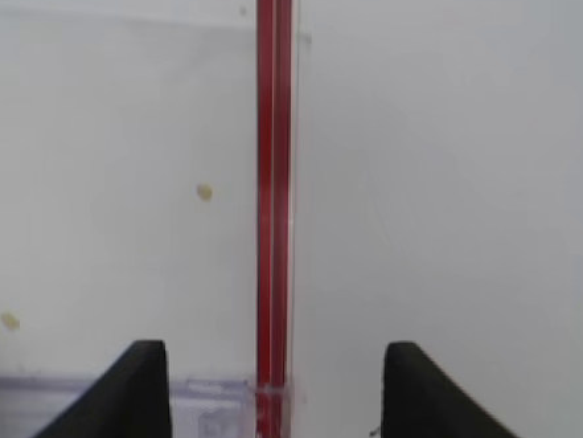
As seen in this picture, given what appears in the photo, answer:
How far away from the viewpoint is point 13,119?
0.662ft

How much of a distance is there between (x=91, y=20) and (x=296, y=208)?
8.5cm

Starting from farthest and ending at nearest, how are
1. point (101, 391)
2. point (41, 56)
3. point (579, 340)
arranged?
point (579, 340) > point (41, 56) > point (101, 391)

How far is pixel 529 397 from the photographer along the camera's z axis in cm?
22.6

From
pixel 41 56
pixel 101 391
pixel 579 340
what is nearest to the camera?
pixel 101 391

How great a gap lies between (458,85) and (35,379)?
6.88 inches

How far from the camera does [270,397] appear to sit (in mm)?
229

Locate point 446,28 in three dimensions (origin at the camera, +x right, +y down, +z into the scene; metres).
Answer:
(0.045, -0.056, 0.191)

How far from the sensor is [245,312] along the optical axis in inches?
8.65

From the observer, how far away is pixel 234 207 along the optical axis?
0.684 feet

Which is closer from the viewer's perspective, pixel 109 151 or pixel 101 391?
pixel 101 391

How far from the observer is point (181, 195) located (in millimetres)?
208

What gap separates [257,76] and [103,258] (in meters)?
0.080

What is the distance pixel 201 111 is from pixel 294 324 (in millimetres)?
78

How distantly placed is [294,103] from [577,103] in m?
0.085

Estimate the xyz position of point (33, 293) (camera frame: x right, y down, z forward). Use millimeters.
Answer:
(-88, 25, 219)

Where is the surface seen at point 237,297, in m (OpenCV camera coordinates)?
(-0.018, 0.026, 0.218)

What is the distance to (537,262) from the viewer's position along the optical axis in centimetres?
21.1

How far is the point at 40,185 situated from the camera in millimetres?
208

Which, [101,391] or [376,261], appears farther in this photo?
[376,261]

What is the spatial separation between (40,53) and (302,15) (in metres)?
0.080

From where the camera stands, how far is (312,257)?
21.3cm
